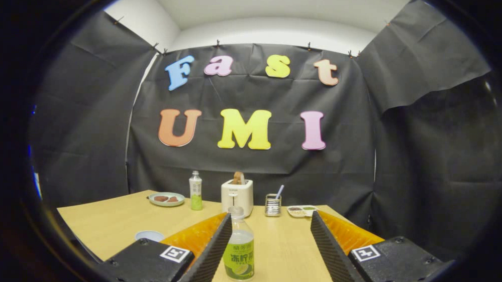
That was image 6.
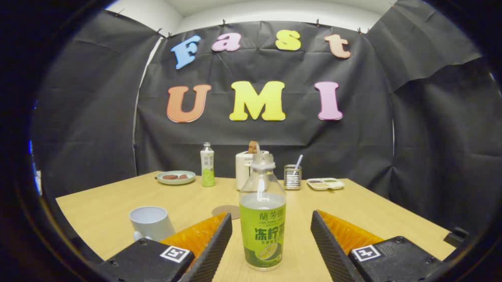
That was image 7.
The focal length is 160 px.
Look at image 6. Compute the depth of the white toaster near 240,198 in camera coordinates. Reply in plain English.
The white toaster near 240,198 sits about 659 mm away.
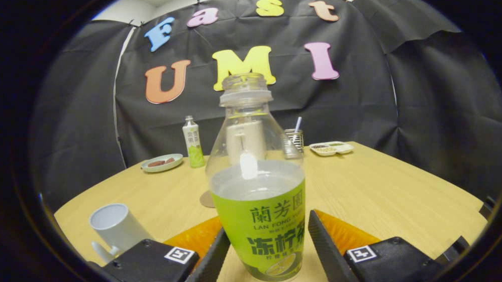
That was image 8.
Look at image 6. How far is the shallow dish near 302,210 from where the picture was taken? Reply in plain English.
I'd say 682 mm.
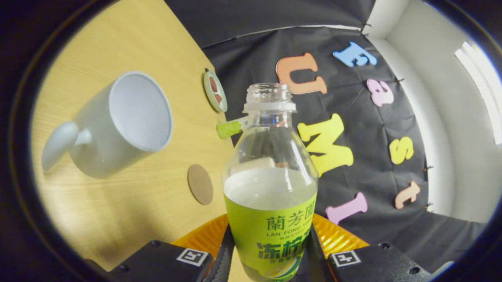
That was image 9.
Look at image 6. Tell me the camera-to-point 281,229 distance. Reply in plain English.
Estimated at 504 mm.
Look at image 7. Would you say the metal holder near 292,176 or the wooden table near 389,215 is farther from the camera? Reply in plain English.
The metal holder is deeper.
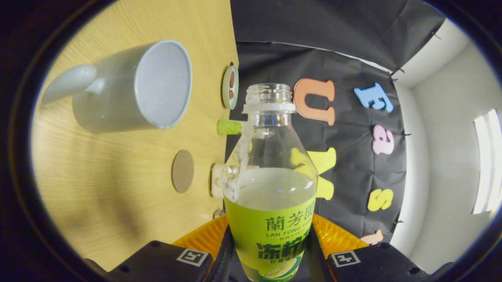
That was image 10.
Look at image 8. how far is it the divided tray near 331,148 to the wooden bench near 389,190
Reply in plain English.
I'd say 352 mm.
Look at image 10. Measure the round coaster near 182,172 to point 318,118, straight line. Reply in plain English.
Around 772 mm, point to point.
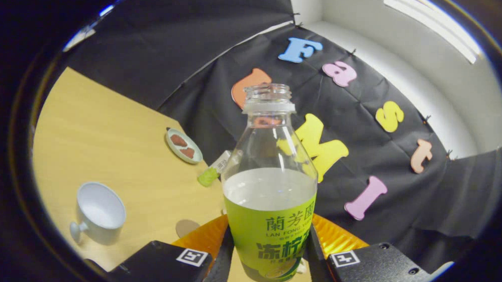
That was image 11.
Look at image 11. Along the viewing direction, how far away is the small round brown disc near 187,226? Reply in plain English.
The depth is 351 mm.
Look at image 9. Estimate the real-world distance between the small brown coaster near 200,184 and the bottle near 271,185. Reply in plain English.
~340 mm
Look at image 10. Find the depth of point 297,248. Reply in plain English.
It's about 89 mm away.
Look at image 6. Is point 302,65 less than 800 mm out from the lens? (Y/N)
N
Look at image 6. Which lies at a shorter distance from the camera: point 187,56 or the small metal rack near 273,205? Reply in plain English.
That's the small metal rack near 273,205.
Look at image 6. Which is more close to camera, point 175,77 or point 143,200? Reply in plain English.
Pretty sure it's point 143,200.
